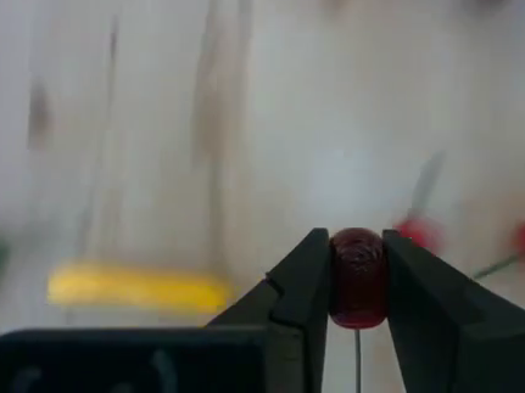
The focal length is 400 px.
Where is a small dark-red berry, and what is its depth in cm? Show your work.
Pixel: (357, 278)
Opposite edges: (358, 228), (358, 329)
Apparent size = 329 - 228 = 101 px
Physical size ≈ 2.5 cm
Depth = focal length × physical size / apparent size = 400 × 2.5 / 101 = 9.9 cm
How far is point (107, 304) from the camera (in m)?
0.15
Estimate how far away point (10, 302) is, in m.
0.15
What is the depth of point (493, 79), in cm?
18.2
